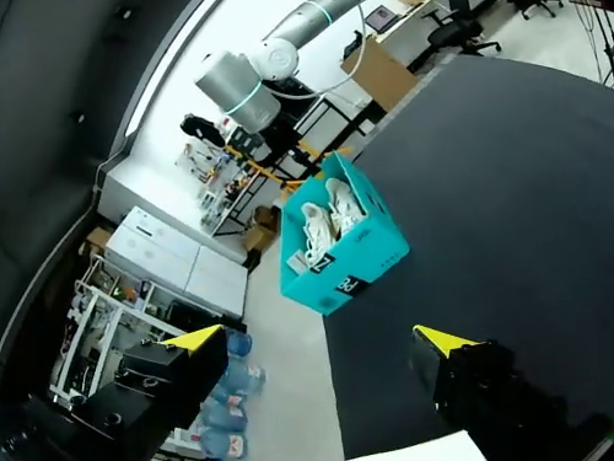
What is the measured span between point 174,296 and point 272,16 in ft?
11.482

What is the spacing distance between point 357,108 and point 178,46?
243.0 cm

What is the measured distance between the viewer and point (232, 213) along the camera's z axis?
3.966 meters

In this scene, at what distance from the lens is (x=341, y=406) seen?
1.523 ft

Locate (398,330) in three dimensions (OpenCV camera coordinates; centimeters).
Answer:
(18.2, 20.0, 47.2)

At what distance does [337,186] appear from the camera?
2.586 ft

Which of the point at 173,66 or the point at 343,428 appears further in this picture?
the point at 173,66

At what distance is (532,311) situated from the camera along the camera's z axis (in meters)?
0.270

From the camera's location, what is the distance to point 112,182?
110.13 inches

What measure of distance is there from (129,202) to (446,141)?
3.724 meters

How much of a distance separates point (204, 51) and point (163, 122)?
3.719ft

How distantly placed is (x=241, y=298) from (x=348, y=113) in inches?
109.87

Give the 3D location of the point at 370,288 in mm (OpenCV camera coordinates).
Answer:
(152, 139, 602)

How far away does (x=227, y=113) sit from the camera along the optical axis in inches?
18.97

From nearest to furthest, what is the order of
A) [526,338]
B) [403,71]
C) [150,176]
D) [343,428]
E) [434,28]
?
[526,338], [343,428], [403,71], [434,28], [150,176]

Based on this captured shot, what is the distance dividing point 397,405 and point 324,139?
133.30 inches

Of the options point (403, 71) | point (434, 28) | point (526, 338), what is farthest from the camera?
point (434, 28)

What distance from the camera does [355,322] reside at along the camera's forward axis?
579 millimetres

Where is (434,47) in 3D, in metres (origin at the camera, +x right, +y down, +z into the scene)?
(1.601, -2.374, 2.426)

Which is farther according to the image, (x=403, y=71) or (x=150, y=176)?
(x=150, y=176)

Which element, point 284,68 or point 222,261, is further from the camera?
point 222,261

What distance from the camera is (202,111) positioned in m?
2.957

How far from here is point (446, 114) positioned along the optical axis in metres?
0.674
